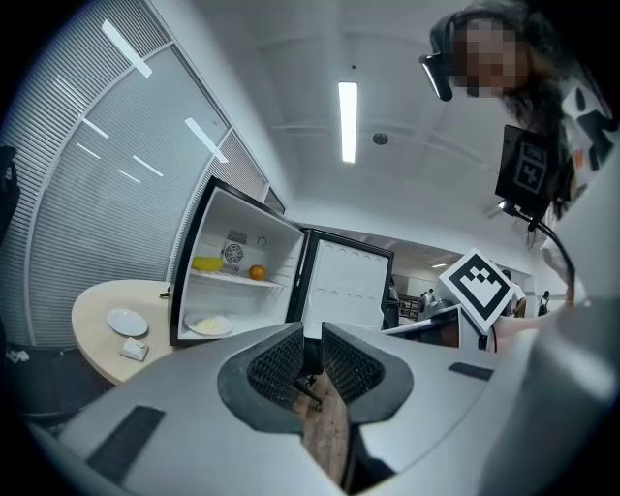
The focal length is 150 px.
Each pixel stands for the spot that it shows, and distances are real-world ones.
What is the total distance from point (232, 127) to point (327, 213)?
86.55 inches

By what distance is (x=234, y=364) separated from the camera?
0.052m

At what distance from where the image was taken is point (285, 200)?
2.913 m

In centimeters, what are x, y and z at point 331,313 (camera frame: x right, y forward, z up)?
(8.2, 56.2, -26.2)

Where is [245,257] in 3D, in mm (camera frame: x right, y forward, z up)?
(-297, 625, -37)

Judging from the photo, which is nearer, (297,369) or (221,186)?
(297,369)

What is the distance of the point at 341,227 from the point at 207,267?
2.647 m

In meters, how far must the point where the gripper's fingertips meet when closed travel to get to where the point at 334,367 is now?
0.040

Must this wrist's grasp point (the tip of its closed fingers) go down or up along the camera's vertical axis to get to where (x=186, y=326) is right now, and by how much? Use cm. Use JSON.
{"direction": "down", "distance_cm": 16.5}

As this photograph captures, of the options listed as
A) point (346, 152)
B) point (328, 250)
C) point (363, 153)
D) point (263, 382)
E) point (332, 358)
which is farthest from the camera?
point (363, 153)

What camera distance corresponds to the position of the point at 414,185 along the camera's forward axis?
8.506ft

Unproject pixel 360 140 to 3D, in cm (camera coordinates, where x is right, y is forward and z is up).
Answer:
(78.2, 195.2, 172.1)

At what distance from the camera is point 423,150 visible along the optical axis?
5.591 ft

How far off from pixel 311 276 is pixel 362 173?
2885mm

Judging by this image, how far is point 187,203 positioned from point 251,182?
3.224 feet

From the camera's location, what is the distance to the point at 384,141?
1537mm

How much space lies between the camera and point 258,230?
2.159 ft

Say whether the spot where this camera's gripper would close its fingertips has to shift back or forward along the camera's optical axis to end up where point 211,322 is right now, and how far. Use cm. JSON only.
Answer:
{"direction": "forward", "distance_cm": 27.8}

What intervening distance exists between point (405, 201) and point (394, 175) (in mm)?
576

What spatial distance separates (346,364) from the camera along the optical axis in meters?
0.075

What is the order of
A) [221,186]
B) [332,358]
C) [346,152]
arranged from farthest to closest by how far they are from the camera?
[346,152], [221,186], [332,358]

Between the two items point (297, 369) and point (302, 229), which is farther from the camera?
point (302, 229)

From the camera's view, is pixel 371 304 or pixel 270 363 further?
pixel 371 304

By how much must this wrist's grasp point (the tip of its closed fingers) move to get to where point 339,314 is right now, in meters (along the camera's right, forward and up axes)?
(0.107, 0.457, -0.216)

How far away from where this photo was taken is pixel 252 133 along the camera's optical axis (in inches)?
62.97

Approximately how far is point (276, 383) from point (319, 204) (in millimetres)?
3132

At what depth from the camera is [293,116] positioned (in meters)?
1.761
